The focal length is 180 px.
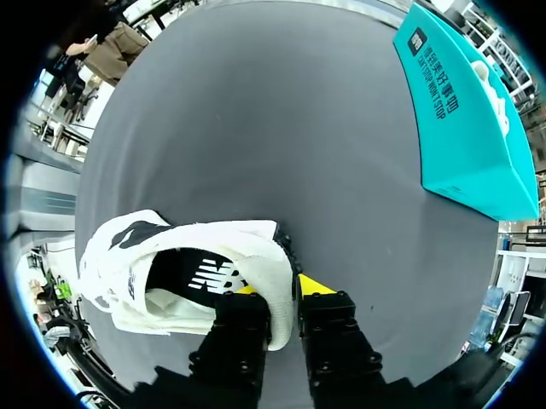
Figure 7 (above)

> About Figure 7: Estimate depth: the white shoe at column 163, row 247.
The white shoe at column 163, row 247 sits about 3.5 in away.
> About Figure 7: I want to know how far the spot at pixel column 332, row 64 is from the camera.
I'd estimate 7.8 in.
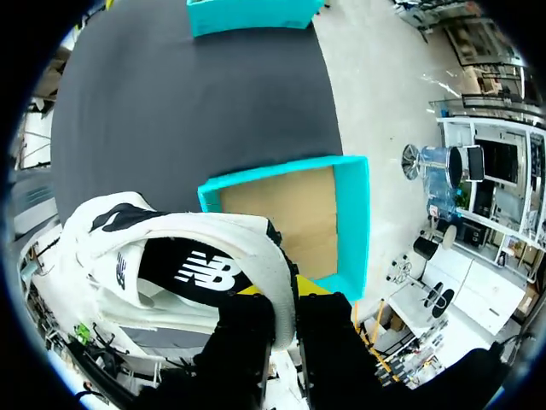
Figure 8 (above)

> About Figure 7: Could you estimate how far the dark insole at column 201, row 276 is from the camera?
The camera is 4.7 in from the dark insole at column 201, row 276.
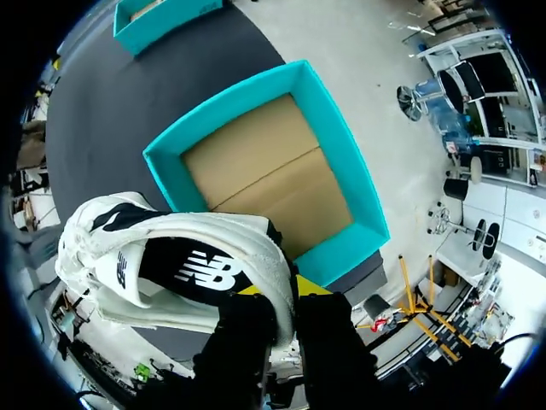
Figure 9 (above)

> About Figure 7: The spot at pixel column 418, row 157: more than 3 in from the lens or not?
yes
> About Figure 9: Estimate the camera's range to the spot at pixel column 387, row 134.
Looks like 48.9 in.
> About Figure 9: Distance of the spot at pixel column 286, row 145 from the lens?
I'd estimate 14.5 in.
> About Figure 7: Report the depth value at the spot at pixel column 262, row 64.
Looks like 7.8 in.
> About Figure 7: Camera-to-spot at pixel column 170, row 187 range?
It's roughly 7.3 in from the lens.
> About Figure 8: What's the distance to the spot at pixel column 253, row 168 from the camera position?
Its depth is about 15.2 in.
